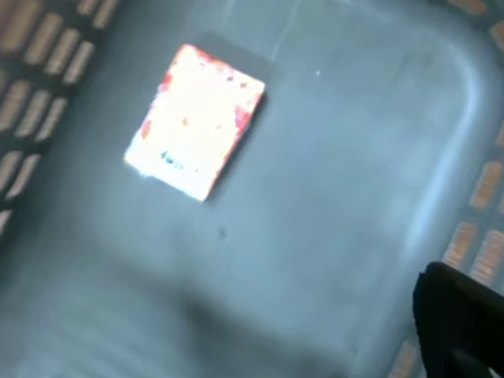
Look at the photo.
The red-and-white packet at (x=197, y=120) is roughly 5.0 cm across.
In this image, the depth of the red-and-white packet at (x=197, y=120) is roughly 24.4 cm.
